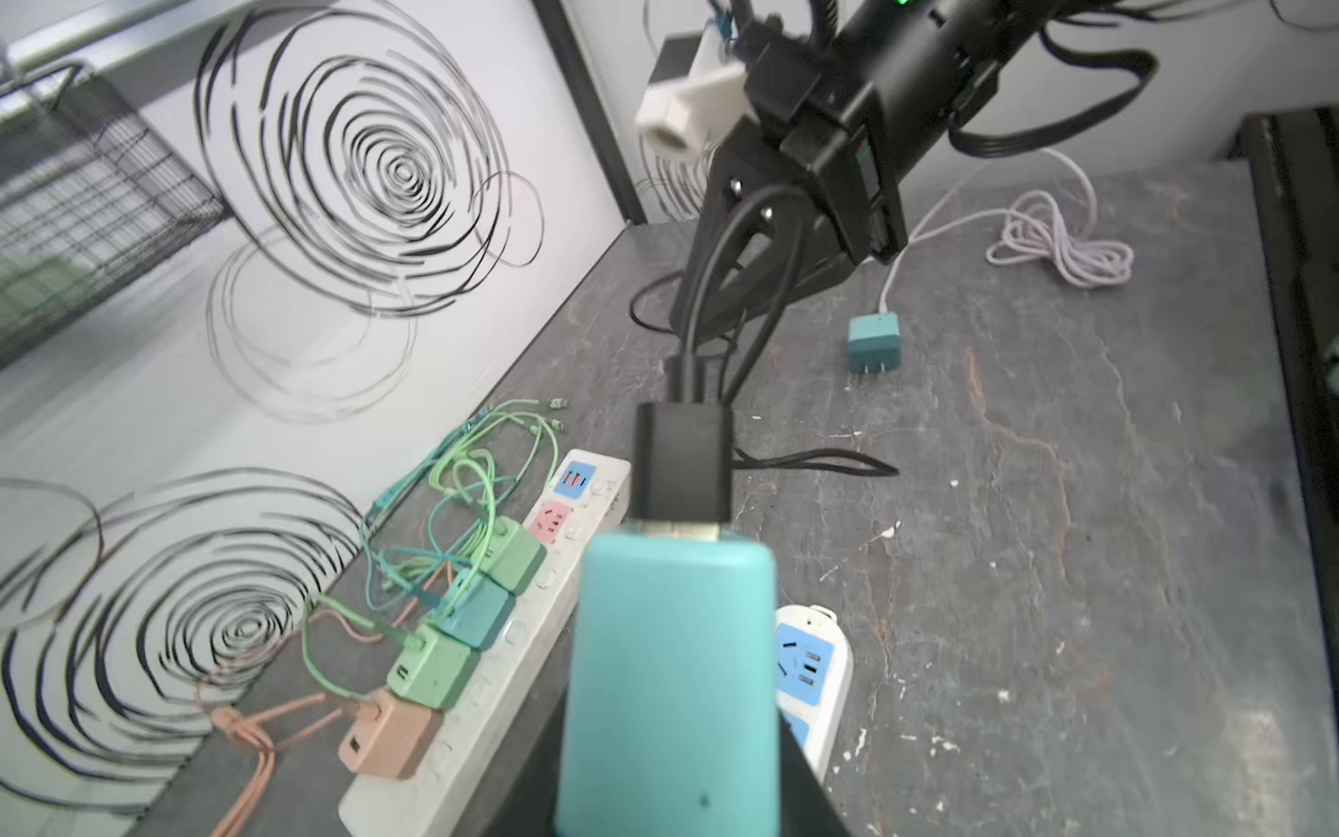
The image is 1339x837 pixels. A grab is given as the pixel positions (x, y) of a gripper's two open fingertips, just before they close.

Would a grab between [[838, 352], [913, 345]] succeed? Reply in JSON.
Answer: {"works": true}

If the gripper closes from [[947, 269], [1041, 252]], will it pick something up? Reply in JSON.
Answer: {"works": false, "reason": "finger_hits_object"}

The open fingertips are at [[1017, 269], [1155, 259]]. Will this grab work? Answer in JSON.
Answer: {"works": true}

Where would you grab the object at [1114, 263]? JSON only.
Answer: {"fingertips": [[992, 258], [1075, 233]]}

